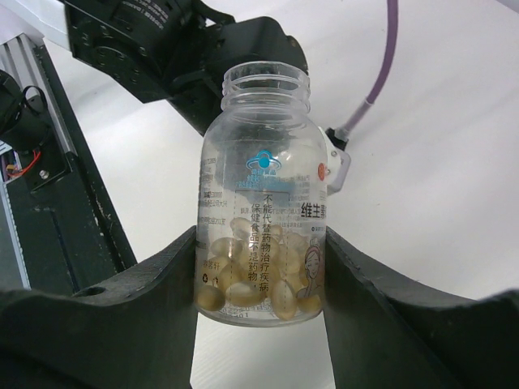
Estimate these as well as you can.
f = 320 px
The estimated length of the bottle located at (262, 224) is 0.09 m.
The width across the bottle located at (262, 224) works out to 0.05 m.
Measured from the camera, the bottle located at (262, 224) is 0.10 m away.
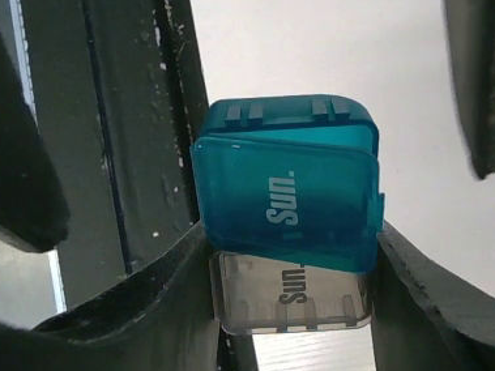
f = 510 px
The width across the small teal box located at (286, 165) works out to 0.04 m.
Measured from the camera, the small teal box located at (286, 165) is 0.12 m away.
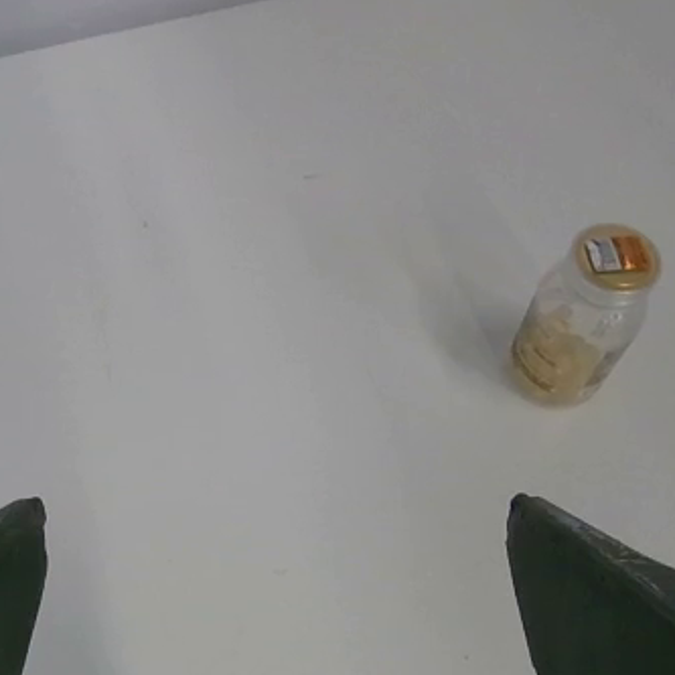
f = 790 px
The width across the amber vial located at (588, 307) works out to 0.05 m.
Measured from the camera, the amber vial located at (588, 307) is 0.34 m away.
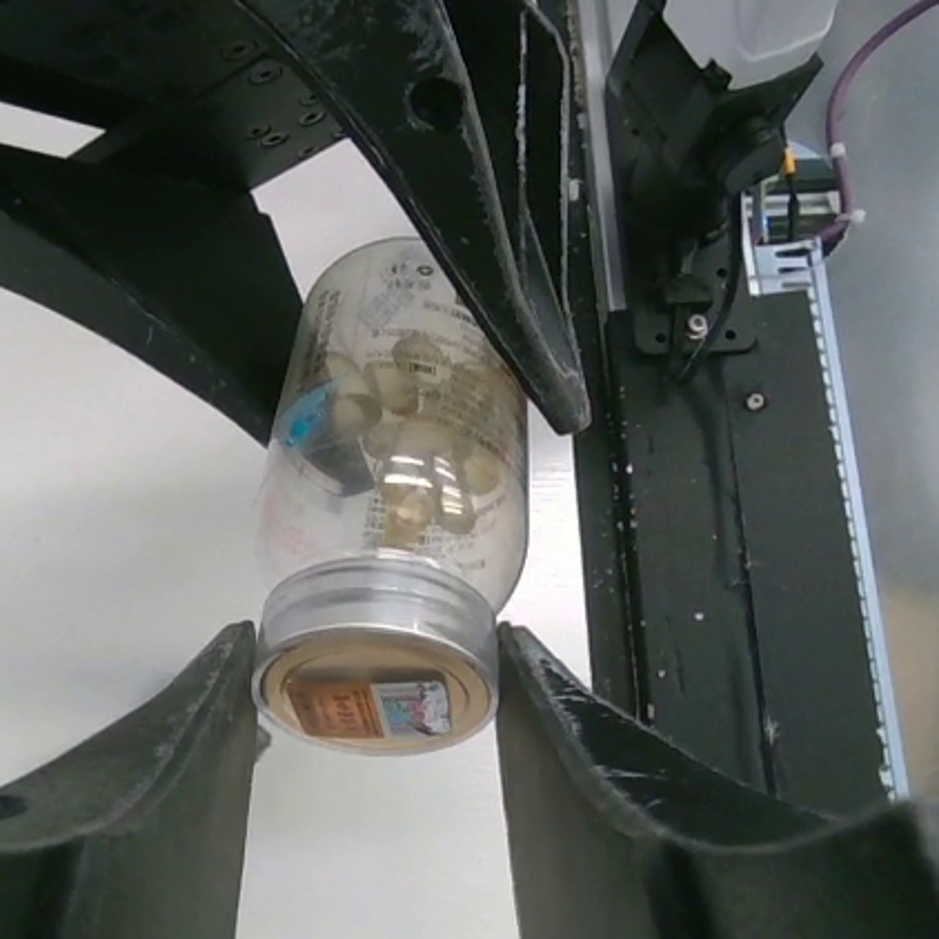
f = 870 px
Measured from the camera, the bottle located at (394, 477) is 0.15 m away.
